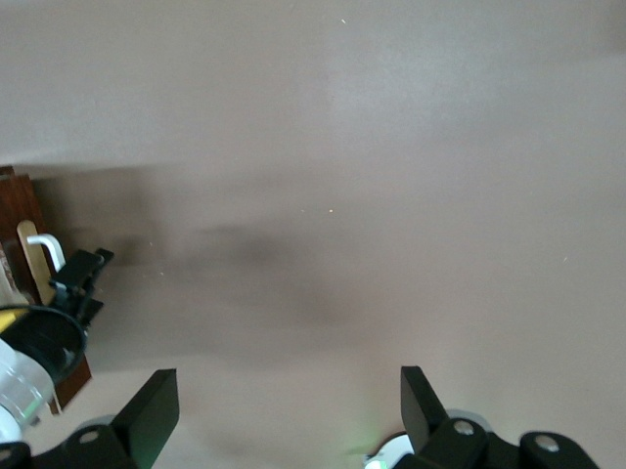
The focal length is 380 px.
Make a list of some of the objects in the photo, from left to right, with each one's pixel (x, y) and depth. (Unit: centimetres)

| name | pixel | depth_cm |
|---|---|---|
| yellow object | [7, 318] | 43.1 |
| white bent handle | [49, 241] | 48.7 |

